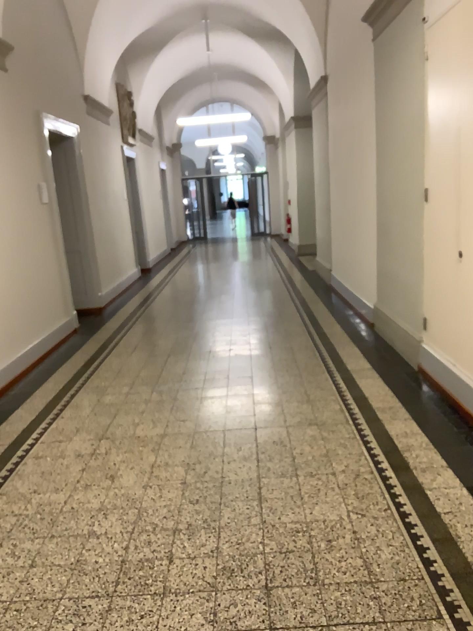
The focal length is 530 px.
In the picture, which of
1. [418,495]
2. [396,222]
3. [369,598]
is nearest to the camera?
[369,598]

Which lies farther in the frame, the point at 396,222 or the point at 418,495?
the point at 396,222

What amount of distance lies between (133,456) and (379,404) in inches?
66.5

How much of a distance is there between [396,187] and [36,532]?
12.3ft

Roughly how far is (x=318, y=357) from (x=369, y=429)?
148cm

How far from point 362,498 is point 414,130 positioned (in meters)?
2.81

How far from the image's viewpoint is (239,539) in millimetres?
2326

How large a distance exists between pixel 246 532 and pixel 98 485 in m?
0.92

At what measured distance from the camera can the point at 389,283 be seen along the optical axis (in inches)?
195

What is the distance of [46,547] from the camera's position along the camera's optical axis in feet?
7.77

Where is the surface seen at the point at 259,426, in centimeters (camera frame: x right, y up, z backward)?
(14, -73, -344)

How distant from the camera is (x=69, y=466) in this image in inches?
121

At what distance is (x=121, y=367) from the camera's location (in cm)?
484

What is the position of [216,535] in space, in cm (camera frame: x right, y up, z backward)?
(-9, -99, -237)

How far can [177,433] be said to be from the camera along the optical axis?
3406 mm

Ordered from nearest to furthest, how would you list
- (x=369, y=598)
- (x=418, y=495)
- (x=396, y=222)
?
1. (x=369, y=598)
2. (x=418, y=495)
3. (x=396, y=222)

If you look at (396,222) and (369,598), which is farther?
(396,222)

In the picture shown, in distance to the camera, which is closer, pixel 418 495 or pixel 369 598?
pixel 369 598

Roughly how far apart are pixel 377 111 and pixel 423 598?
412 centimetres

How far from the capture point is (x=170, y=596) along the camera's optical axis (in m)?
2.03

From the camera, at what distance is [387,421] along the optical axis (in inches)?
132

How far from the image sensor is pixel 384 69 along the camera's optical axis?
4.48 metres

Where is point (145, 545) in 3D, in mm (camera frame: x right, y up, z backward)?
(-408, -1023, -2336)
